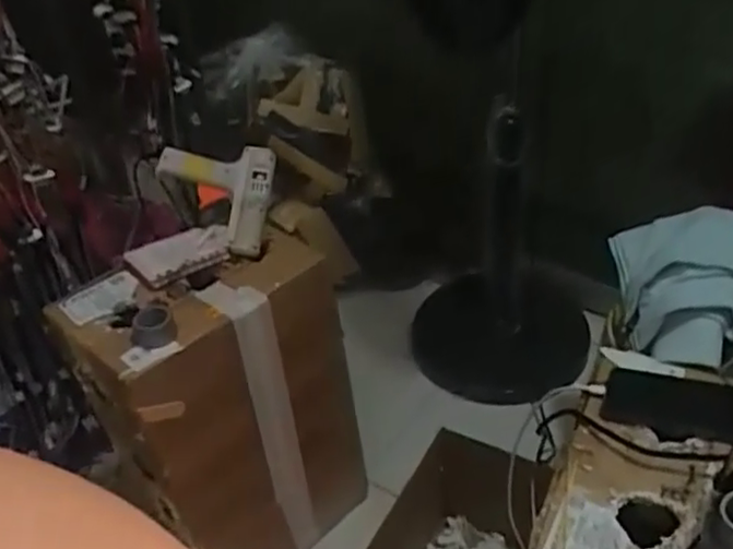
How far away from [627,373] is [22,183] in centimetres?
92.4

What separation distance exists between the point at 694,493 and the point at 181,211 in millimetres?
1222

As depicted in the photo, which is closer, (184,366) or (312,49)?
(184,366)

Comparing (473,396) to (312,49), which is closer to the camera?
(473,396)

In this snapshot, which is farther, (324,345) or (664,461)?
(324,345)

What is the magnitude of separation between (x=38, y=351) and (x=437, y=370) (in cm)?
115.2

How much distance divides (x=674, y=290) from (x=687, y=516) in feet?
1.301

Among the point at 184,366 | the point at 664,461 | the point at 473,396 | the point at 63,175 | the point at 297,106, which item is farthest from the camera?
the point at 297,106

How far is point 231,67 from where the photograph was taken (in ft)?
6.679

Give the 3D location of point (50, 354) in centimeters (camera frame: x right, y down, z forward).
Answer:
(-51.3, 13.2, 121.0)

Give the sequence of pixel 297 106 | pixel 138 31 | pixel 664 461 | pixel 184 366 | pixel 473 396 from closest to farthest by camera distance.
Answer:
pixel 664 461, pixel 184 366, pixel 138 31, pixel 473 396, pixel 297 106

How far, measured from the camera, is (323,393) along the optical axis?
44.49 inches

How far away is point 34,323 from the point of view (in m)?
1.189

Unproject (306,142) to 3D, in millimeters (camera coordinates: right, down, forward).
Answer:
(-147, -330, 1829)

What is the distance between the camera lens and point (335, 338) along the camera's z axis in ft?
3.491

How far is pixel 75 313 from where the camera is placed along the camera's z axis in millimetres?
989

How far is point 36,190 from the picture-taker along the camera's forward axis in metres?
1.159

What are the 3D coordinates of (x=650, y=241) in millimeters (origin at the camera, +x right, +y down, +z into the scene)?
(436, -50, 1063)

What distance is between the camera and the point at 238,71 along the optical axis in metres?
2.034

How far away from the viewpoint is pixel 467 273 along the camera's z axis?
183.5 centimetres

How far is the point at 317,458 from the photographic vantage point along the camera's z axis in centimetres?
120.1

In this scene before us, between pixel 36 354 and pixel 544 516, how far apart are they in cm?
88.1

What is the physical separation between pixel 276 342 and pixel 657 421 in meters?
0.537
